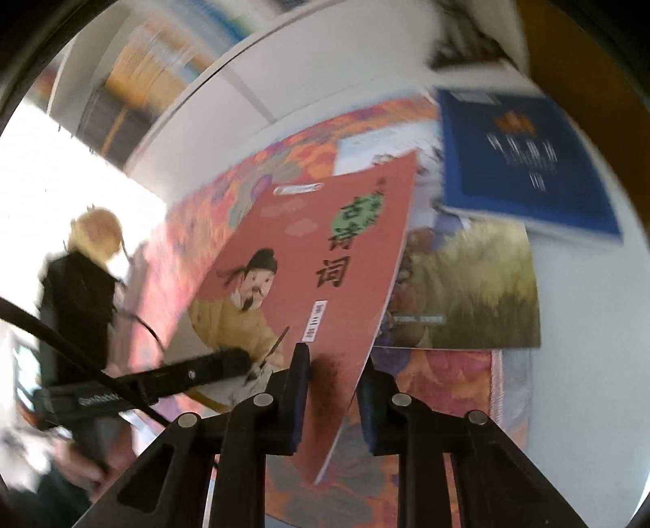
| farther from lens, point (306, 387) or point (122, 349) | point (122, 349) |
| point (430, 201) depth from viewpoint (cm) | 16.6 |
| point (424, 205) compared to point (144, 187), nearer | point (424, 205) |
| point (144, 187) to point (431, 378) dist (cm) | 84.3 |
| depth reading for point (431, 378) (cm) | 13.1 |
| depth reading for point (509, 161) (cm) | 14.6 |
